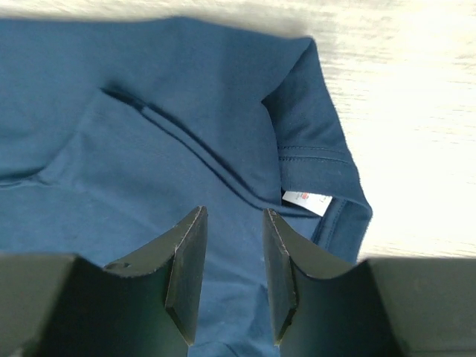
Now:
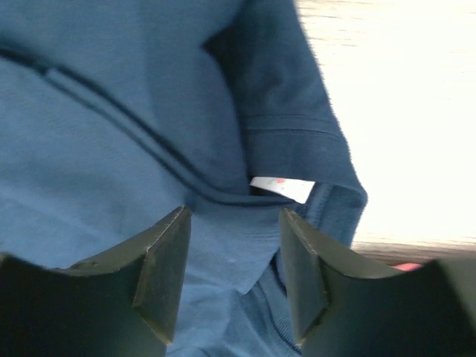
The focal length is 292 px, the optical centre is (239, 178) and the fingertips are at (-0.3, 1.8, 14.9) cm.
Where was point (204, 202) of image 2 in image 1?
[248, 208]
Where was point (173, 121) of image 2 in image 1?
[232, 148]
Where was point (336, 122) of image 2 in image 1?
[349, 154]
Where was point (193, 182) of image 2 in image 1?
[241, 192]
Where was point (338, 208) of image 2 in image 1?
[349, 220]
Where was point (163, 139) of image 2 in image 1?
[222, 160]
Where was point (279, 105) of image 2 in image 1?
[307, 140]
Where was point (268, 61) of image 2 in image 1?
[302, 110]
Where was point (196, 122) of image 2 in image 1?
[249, 149]
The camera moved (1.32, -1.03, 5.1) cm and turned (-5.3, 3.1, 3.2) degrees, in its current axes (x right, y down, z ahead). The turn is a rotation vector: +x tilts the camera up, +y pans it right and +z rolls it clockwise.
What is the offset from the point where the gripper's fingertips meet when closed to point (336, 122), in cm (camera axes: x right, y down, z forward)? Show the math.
In image 1: (349, 154)
Lens distortion: small
Corrected for the turn = (349, 154) rotated by (5.3, -3.1, -3.2) degrees = (330, 122)
Disparity in x = 330 - 336 = -6 px, too small to triangulate
Depth ≈ 14.3 cm
Right of the camera = (x - centre x) × depth / focal length = (336 - 239) × 14.3 / 292 = 4.8 cm
Down from the camera = (y - centre y) × depth / focal length = (122 - 178) × 14.3 / 292 = -2.7 cm
Offset = (right, down, depth) - fingertips = (4.8, -2.7, 14.3) - (-0.3, 1.8, 14.9) = (5.1, -4.5, -0.6) cm
Between the fingers? no
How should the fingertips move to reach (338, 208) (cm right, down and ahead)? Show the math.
In image 1: (349, 220)
Lens distortion: small
Corrected for the turn = (349, 220) rotated by (5.3, -3.1, -3.2) degrees = (332, 187)
Disparity in y = 187 - 208 = -21 px
Pixels from centre = 187 - 178 = 9 px
Depth = (focal length × move down - pixels from centre × move ahead) / disparity = (292 × (-1.03) - 9 × 5.1) / (-21) = (-300.76 - 45.9) / (-21) = -346.66 / (-21) = 16.5 cm
Right of the camera = (x - centre x) × depth / focal length = (338 - 239) × 16.5 / 292 = 5.6 cm
Down from the camera = (y - centre y) × depth / focal length = (208 - 178) × 16.5 / 292 = 1.7 cm
Offset = (right, down, depth) - fingertips = (5.6, 1.7, 16.5) - (-0.3, 1.8, 14.9) = (5.9, -0.1, 1.6) cm
Between the fingers? no
